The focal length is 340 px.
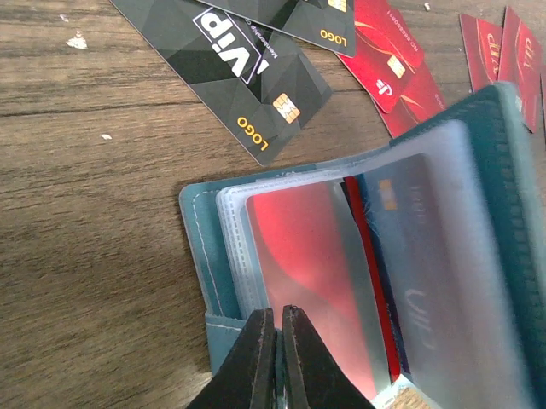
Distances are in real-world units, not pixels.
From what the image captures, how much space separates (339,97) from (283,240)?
0.08 metres

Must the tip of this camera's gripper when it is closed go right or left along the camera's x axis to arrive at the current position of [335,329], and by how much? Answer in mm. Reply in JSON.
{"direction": "right", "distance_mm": 20}

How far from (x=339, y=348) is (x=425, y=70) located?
15.8cm

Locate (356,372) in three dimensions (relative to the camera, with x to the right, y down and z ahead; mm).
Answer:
(29, 61, 122)

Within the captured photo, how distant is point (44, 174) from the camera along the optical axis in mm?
94

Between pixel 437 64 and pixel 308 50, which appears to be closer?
pixel 308 50

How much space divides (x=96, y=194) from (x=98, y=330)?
4.0 centimetres

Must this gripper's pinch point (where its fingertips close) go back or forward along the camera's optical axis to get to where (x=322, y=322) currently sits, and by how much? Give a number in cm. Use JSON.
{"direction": "forward", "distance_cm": 2.1}

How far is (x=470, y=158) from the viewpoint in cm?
8.0

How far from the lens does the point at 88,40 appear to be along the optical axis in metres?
0.10

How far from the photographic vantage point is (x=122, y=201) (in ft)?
0.34

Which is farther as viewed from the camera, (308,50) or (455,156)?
(308,50)

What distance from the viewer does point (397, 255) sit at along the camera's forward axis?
0.383 feet

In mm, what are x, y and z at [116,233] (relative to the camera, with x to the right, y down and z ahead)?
(-49, 8, 101)

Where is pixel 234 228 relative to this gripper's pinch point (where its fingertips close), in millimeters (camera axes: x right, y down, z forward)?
(-14, -28, 8)

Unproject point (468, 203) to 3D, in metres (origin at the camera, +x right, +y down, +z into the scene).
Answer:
(0.047, -0.001, 0.081)

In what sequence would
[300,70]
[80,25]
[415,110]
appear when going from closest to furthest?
[80,25]
[300,70]
[415,110]

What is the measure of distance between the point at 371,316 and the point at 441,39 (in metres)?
0.17

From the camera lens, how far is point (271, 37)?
0.455 feet

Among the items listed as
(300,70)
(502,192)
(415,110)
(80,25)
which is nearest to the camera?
(502,192)

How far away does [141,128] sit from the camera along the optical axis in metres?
0.11

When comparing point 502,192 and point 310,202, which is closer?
point 502,192

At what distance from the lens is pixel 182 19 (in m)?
0.12

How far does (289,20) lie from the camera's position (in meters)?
0.14

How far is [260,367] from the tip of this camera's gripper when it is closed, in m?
0.03

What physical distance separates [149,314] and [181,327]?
0.43 inches
